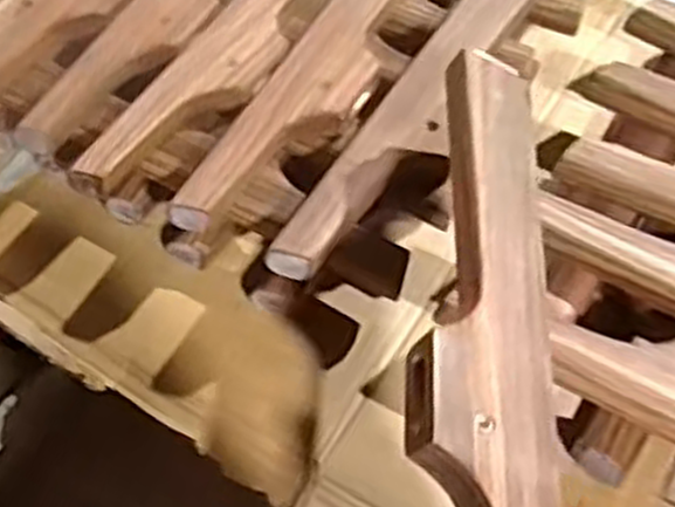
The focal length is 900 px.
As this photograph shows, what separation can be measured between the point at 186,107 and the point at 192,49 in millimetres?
77

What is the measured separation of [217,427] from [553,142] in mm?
524

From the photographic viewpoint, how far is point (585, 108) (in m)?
1.15

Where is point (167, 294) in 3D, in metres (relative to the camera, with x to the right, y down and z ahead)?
(-0.175, 0.043, 0.922)

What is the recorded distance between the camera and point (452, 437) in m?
0.61

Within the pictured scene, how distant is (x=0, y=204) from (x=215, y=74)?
0.28m

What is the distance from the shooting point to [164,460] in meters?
1.00

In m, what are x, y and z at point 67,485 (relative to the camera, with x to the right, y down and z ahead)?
(-0.304, 0.264, 0.990)

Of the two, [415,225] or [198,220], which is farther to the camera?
[415,225]

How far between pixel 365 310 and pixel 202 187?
0.679 feet

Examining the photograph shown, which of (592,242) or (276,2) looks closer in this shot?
(592,242)

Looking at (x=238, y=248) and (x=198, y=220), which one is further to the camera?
(x=238, y=248)

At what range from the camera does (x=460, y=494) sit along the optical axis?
23.97 inches

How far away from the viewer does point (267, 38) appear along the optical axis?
3.249 ft

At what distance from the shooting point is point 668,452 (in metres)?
0.89

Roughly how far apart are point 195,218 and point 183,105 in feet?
0.48

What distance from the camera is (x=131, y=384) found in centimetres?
85.7

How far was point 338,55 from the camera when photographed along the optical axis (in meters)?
0.98

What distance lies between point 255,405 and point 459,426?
280mm

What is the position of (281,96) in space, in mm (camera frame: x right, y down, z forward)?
(-60, -160, 933)

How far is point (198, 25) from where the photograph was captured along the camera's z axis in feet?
3.34
